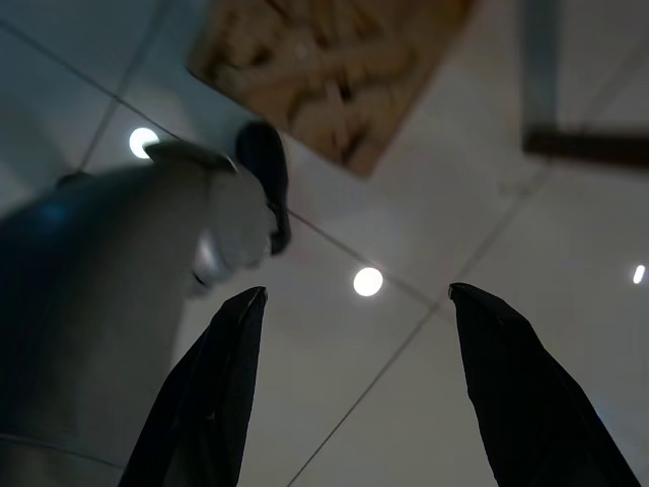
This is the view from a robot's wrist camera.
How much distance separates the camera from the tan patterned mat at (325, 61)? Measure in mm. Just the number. 451
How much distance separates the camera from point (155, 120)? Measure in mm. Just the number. 574
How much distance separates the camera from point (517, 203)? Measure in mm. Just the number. 653
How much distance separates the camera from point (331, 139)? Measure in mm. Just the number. 529
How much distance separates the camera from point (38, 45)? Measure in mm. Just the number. 565
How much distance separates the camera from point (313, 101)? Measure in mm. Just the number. 483
